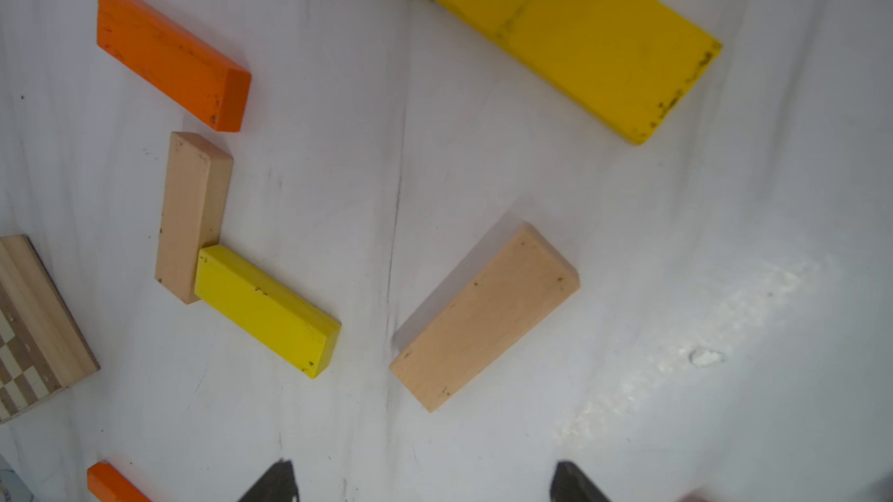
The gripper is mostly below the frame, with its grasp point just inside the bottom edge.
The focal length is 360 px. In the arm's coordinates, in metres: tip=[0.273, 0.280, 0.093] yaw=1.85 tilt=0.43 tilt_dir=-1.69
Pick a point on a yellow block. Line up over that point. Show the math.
Yellow block: at (266, 308)
Where the gripper would land: (484, 364)
Offset right in the image ≈ -0.120 m
Offset up in the image ≈ 0.007 m
Image right, in the arm's axes = (cos(yaw), sin(yaw)) = (cos(1.85), sin(1.85)) = (-0.276, 0.961)
Image up, in the arm's axes = (-sin(yaw), cos(yaw)) = (-0.961, -0.276)
Move = offset right × image right + offset up × image up = -0.120 × (-0.276, 0.961) + 0.007 × (-0.961, -0.276) = (0.026, -0.117) m
New position = tip + move = (0.273, 0.280) + (0.026, -0.117) = (0.299, 0.163) m
Distance to move = √(0.026² + (-0.117)²) = 0.120 m
Already lined up (within 0.02 m)? 0.120 ≥ 0.02, so no
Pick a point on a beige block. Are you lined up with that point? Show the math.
Beige block: at (485, 316)
Where the gripper would land: (484, 364)
Offset right in the image ≈ 0.000 m
Offset up in the image ≈ 0.021 m
Image right, in the arm's axes = (cos(yaw), sin(yaw)) = (cos(1.85), sin(1.85)) = (-0.276, 0.961)
Image up, in the arm's axes = (-sin(yaw), cos(yaw)) = (-0.961, -0.276)
Move = offset right × image right + offset up × image up = 0.000 × (-0.276, 0.961) + 0.021 × (-0.961, -0.276) = (-0.020, -0.006) m
New position = tip + move = (0.273, 0.280) + (-0.020, -0.006) = (0.253, 0.274) m
Distance to move = √((-0.020)² + (-0.006)²) = 0.021 m
Lined up (within 0.02 m)? 0.021 ≥ 0.02, so no
